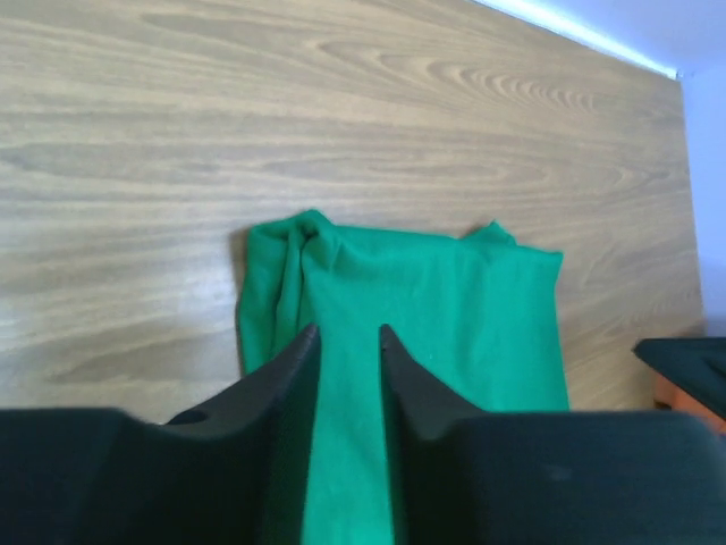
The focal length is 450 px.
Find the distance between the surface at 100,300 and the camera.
19.6 cm.
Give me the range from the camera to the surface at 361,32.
28.8 cm.
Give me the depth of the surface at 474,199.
34.5 cm.
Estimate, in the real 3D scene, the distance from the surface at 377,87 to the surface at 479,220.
12.6 cm.
